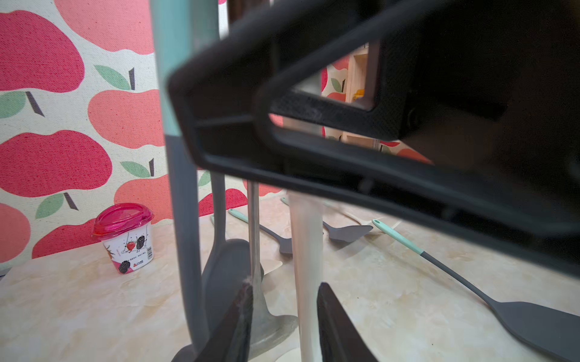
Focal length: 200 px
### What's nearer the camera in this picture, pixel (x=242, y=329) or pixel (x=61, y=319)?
pixel (x=242, y=329)

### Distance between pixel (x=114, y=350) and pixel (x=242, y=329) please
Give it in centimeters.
around 35.1 centimetres

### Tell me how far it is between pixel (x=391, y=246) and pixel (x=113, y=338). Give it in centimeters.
around 53.0 centimetres

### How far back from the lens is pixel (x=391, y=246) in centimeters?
around 47.1 centimetres

